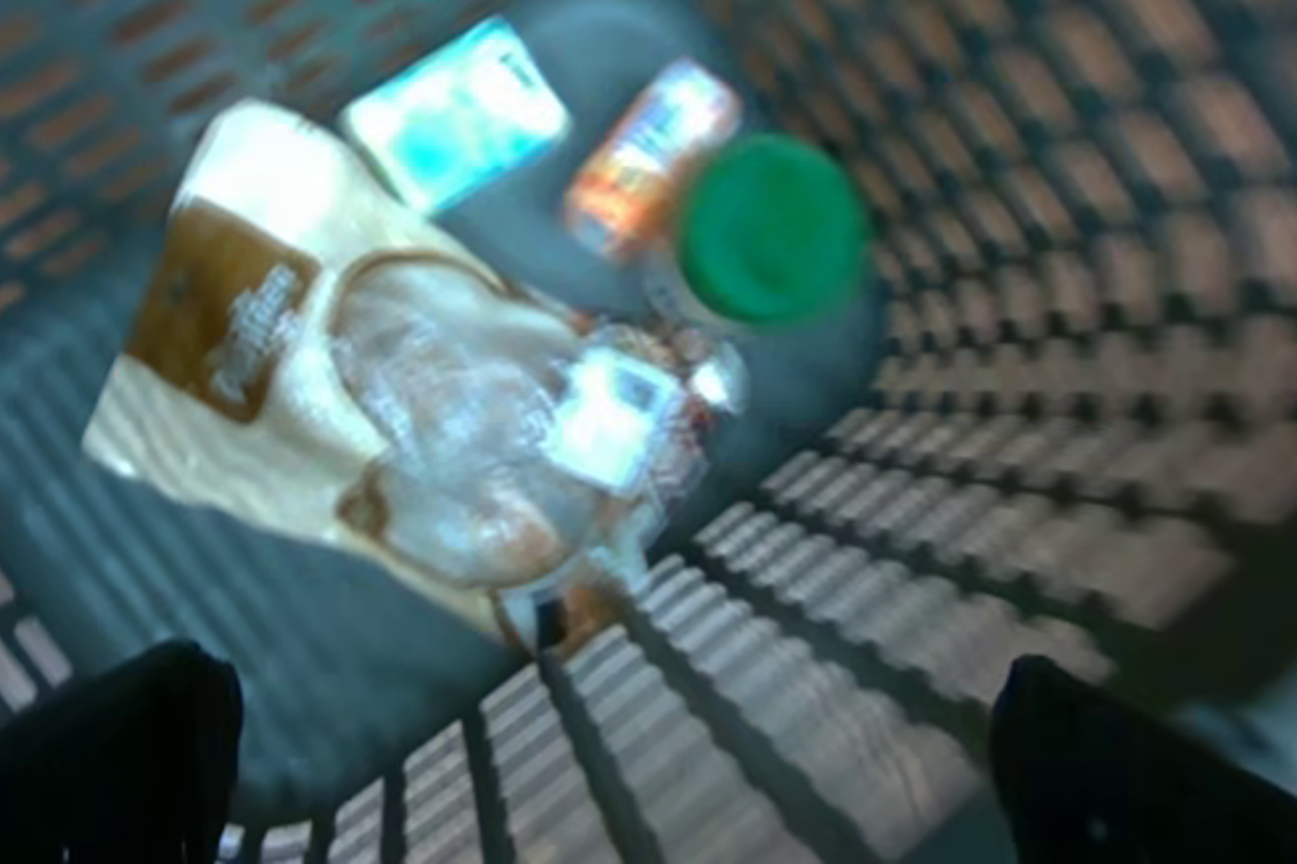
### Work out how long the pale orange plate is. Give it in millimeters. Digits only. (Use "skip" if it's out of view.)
skip

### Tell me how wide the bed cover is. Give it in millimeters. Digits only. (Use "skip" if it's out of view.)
skip

